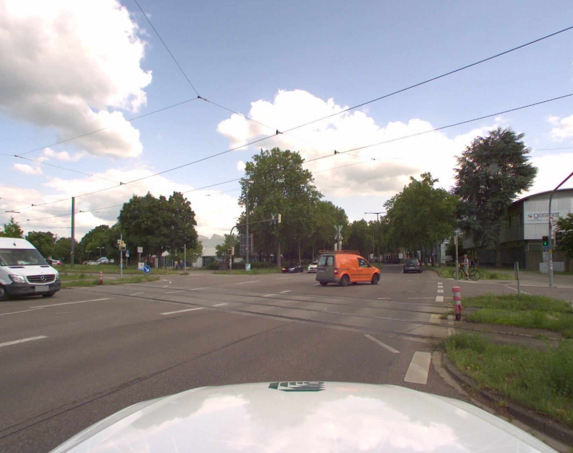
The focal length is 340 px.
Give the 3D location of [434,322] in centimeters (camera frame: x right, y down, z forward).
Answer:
(353, 226, 783)

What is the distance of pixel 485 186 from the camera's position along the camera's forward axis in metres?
49.3

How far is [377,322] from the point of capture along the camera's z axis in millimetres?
7869

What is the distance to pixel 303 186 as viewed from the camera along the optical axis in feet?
169

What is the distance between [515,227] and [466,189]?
882 cm

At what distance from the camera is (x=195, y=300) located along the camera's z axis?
42.1 ft

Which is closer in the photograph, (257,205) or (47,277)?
(47,277)

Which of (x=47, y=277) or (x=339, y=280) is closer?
(x=47, y=277)

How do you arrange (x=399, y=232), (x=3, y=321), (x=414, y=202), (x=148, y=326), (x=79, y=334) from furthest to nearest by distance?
(x=399, y=232)
(x=414, y=202)
(x=3, y=321)
(x=148, y=326)
(x=79, y=334)

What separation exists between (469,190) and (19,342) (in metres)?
47.6

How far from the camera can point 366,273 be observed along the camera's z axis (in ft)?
63.0

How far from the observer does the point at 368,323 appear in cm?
782

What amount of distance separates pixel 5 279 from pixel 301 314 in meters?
11.6

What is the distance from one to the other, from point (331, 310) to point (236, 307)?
309 centimetres

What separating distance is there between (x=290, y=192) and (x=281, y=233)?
606 centimetres

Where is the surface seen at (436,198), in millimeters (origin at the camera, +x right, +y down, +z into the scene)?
(19593, -3468, 44181)

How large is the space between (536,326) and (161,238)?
165 ft

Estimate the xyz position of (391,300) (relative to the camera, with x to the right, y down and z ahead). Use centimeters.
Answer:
(389, 271, 1219)

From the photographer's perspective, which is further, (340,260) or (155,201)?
(155,201)

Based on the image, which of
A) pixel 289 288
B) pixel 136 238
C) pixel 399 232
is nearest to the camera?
pixel 289 288

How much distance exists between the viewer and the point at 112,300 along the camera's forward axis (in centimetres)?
1270

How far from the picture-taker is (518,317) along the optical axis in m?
7.52

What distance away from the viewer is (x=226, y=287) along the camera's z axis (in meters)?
19.1
